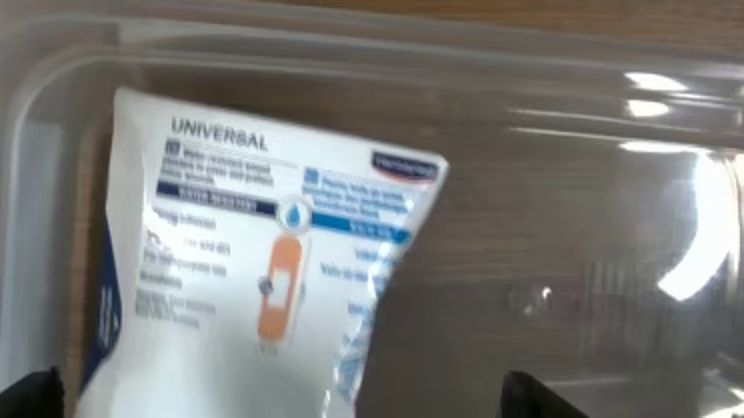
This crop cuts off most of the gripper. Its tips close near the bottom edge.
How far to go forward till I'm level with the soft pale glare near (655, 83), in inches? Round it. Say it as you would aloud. Six inches.
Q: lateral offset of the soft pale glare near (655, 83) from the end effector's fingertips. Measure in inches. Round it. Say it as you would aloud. Right by five inches.
